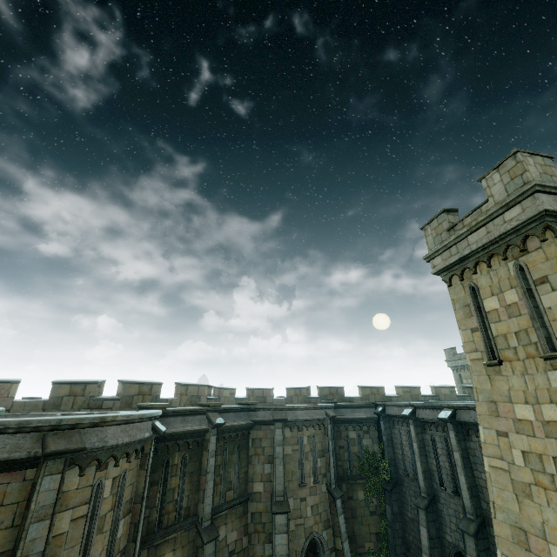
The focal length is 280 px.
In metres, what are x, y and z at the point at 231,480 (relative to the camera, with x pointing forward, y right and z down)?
(14.86, -2.53, 10.80)

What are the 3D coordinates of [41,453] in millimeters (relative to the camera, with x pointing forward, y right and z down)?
(6766, -5761, 4260)

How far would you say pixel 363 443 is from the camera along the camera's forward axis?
19922mm

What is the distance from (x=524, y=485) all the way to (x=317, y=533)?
1291 cm

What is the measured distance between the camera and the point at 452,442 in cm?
1397

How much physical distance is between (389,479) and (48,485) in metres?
19.3

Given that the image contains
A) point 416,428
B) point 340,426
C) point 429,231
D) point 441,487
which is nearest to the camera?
point 429,231

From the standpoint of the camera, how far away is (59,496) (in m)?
6.81

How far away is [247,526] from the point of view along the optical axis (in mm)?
14906

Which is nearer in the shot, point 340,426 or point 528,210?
point 528,210

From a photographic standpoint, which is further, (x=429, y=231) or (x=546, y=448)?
(x=429, y=231)

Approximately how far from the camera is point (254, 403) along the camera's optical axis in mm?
17234

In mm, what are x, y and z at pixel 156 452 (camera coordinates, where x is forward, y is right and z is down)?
(11906, -5228, 7423)

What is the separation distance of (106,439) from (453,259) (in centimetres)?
1233

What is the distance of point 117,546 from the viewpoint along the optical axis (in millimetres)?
8531

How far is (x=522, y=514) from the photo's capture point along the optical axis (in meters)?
6.94

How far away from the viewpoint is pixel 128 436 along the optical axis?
8.85 metres

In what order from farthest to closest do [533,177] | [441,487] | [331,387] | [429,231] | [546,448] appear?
[331,387], [441,487], [429,231], [533,177], [546,448]

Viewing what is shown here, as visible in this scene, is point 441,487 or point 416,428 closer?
point 441,487

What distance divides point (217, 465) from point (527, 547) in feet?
40.4

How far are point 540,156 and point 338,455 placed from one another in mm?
19711

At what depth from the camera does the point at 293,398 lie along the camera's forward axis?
2520 cm

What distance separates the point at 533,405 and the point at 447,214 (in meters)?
6.36
